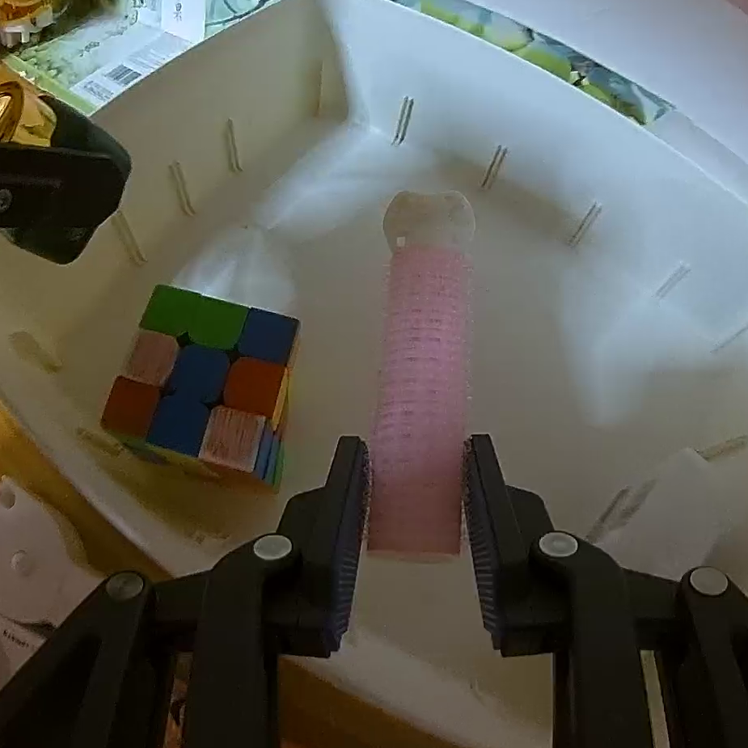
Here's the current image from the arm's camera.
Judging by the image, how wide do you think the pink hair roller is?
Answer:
0.02 m
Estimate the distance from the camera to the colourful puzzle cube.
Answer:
0.14 m
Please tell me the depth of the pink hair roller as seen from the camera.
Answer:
0.12 m
